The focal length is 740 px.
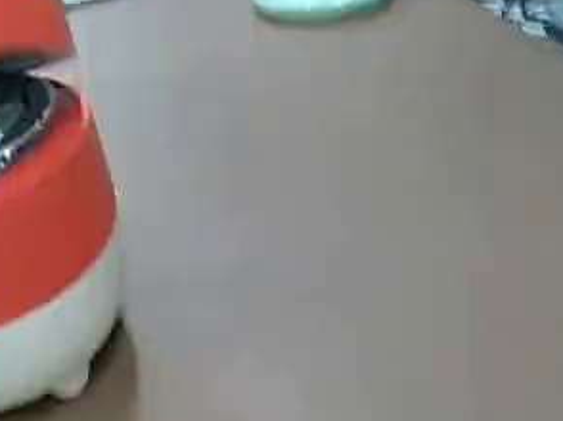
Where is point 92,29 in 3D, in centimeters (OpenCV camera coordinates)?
(-26.7, -25.4, 105.2)

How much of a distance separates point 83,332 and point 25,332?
3.8 cm

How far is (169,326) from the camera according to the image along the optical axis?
466 millimetres

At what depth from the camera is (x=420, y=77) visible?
0.769 metres

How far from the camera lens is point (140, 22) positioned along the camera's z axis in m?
1.049

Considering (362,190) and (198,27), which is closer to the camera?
(362,190)

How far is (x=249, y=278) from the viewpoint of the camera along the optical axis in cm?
50.4

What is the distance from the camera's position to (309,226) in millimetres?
552

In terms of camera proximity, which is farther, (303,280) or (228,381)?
(303,280)

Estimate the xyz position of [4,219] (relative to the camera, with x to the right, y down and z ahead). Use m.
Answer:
(-0.125, 0.004, 0.324)

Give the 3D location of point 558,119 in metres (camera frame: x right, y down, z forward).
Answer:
(0.228, -0.073, 0.660)

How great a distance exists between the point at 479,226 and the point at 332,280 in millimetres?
114

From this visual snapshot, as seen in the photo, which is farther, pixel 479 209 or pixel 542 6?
pixel 542 6

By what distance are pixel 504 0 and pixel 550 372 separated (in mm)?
640

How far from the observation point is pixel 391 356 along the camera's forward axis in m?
0.426

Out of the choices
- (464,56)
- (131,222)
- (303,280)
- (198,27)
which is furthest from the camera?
(198,27)

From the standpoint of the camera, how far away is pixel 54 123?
36.3cm

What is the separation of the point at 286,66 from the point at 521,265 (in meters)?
0.423

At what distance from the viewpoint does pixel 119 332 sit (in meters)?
0.465

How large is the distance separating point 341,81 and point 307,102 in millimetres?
55

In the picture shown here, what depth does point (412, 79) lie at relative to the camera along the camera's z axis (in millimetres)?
767

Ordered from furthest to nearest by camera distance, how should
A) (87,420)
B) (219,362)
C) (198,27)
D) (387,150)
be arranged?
(198,27)
(387,150)
(219,362)
(87,420)

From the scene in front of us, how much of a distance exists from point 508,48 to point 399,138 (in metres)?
0.226
